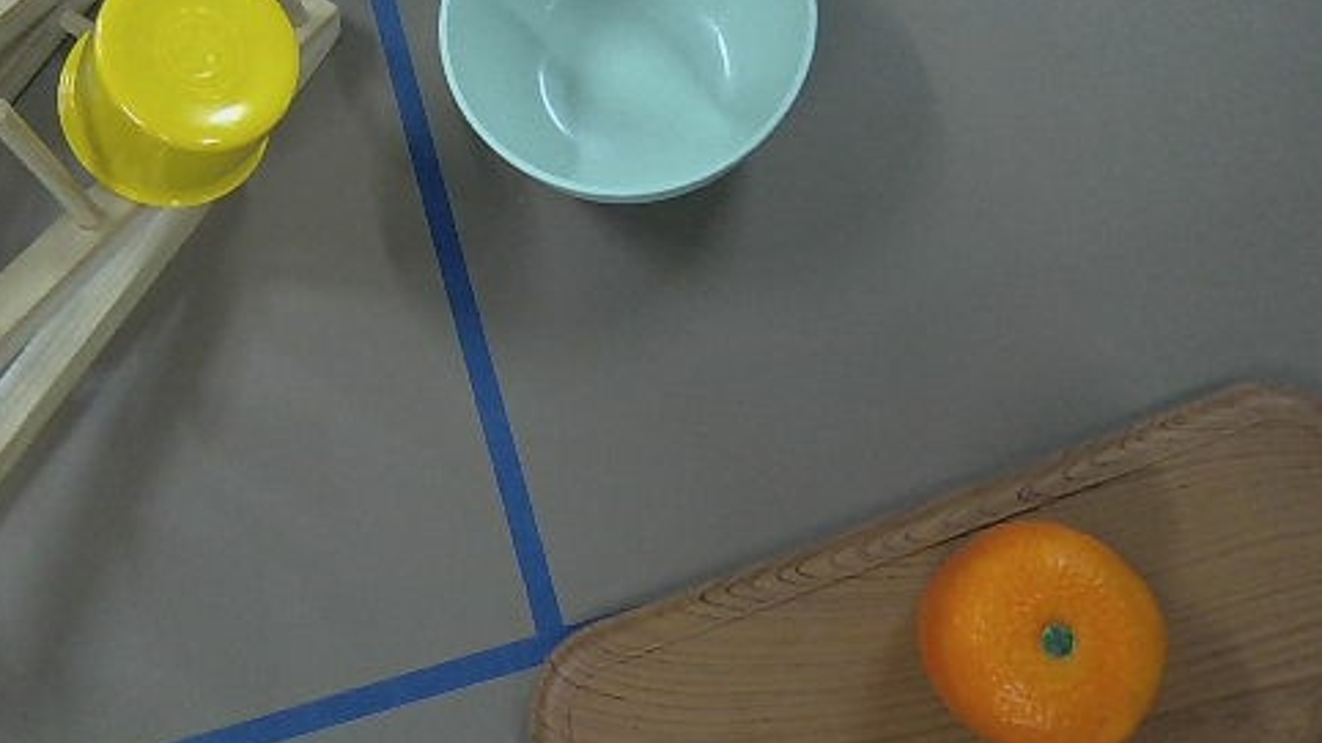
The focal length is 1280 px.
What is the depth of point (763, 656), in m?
0.42
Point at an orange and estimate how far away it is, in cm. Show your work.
Position in the image: (1043, 645)
Edges: (964, 721), (1123, 562)
Span in the image = sqrt((1123 - 964)^2 + (721 - 562)^2) = 225 px
Real span: about 6.6 cm
Depth = focal length * real span / span in the image = 1280 * 6.6 / 225 = 37.5 cm
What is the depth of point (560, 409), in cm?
46.8
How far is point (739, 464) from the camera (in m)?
0.46
